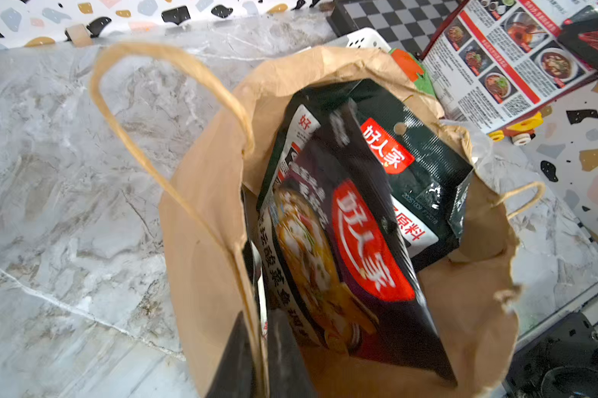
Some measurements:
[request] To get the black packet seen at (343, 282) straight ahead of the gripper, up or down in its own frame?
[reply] down
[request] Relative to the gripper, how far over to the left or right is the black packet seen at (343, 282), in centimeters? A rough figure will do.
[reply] right: 5 cm
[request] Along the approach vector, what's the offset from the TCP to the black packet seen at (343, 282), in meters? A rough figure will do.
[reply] 0.06 m
